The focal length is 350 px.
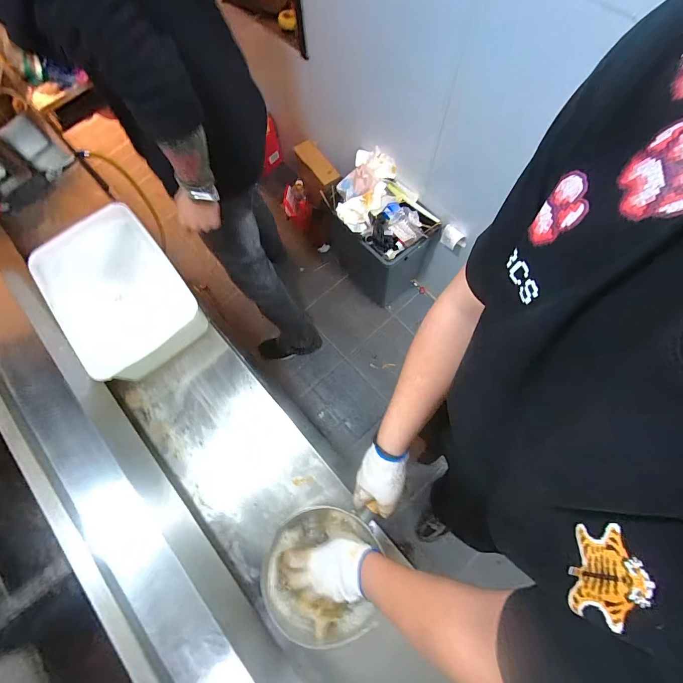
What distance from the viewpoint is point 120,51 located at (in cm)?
43.9

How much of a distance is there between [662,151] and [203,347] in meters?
0.777

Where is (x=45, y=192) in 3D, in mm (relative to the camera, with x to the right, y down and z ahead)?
(-751, -380, 886)

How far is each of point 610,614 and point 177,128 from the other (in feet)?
2.410

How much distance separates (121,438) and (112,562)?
429 millimetres

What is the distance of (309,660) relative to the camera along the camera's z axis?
0.596 m

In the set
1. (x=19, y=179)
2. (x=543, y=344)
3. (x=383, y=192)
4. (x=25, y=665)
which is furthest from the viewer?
(x=383, y=192)

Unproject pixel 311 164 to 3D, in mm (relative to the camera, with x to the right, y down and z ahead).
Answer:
(-119, -691, 1361)

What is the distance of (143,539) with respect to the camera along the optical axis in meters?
0.503

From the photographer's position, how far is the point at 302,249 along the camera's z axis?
1616mm

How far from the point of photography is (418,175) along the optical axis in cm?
111.1

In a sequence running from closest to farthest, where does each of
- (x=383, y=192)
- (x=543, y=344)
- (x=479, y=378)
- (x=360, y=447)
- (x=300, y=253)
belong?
(x=543, y=344) < (x=479, y=378) < (x=383, y=192) < (x=360, y=447) < (x=300, y=253)

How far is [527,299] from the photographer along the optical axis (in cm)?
31.5

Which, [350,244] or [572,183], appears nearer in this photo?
[572,183]

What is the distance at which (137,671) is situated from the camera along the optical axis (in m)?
0.416

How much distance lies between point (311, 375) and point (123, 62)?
1176 mm

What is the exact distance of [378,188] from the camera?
118.3cm

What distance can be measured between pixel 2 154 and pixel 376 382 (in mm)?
1375

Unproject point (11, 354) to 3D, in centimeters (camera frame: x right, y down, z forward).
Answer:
(-54.1, 2.2, 57.2)

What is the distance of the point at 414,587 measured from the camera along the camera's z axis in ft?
1.326

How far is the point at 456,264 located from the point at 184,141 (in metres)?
0.951

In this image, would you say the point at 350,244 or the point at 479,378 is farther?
the point at 350,244

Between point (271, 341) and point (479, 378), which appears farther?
point (271, 341)
